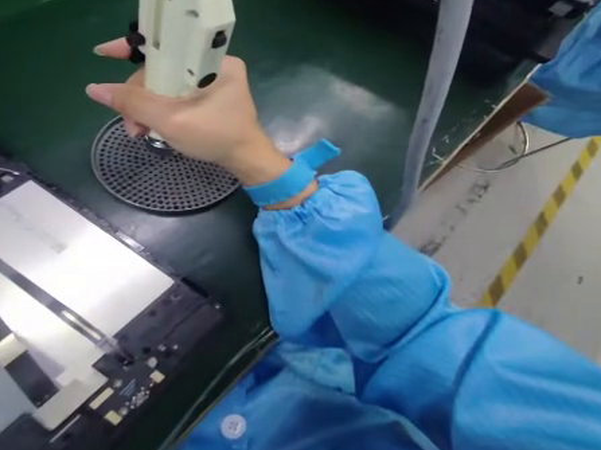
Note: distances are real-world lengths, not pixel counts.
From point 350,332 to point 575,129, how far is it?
0.933 m

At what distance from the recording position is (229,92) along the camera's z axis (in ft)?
0.742

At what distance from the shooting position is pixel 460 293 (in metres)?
1.255

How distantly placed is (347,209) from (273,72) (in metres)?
0.209

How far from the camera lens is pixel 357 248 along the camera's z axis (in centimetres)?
28.0

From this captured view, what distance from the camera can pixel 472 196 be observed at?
131.4 centimetres

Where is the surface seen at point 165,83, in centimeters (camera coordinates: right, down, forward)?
(-7.1, -9.6, 20.4)

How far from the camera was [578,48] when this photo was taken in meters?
0.736

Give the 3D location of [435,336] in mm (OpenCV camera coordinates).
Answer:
(82, 86, 291)

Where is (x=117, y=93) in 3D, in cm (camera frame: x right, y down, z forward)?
(-10.1, -9.4, 21.6)

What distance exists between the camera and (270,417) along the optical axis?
42.7 centimetres

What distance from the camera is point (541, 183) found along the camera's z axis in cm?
140.6

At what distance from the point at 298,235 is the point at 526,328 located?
0.158 meters

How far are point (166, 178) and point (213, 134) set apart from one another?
0.108m

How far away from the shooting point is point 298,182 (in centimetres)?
26.9

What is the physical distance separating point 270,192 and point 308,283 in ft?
0.269

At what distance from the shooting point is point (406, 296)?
30.4 cm
